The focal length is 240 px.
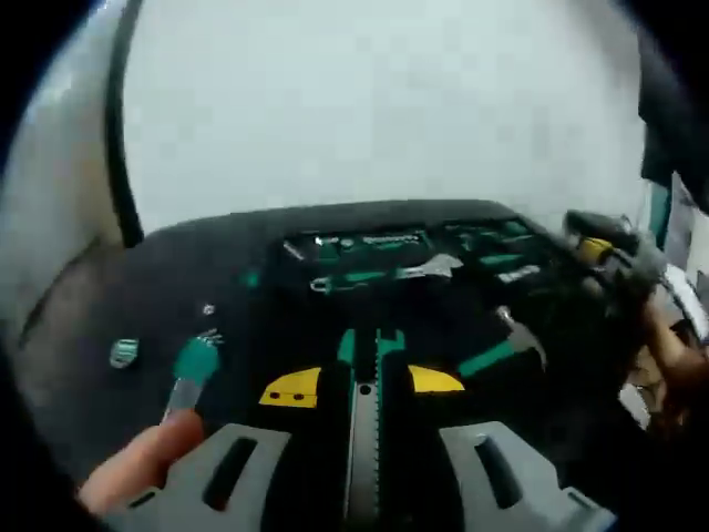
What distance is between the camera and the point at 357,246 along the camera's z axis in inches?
13.57

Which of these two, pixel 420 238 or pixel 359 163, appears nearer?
pixel 420 238

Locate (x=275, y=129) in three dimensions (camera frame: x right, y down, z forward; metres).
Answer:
(-0.213, -0.347, 0.498)

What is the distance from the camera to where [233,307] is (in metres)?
0.253

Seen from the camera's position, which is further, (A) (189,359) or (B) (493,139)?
(B) (493,139)

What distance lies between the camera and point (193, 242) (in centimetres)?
41.6

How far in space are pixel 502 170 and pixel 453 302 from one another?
75.8 cm

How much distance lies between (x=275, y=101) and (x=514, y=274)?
2.075 ft

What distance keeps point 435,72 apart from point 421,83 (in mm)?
69

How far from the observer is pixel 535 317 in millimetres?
214

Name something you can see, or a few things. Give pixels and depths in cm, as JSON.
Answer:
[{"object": "toolbox", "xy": [410, 261], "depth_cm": 31.2}]

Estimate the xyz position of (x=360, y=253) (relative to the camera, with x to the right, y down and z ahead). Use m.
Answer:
(0.002, -0.017, 0.327)

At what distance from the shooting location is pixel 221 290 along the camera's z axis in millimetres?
281

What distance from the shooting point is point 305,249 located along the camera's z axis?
0.331 metres

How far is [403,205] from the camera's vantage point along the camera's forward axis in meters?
0.587

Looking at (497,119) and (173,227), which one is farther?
(497,119)

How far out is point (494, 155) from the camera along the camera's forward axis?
0.675m

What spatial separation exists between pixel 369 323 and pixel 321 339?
47mm
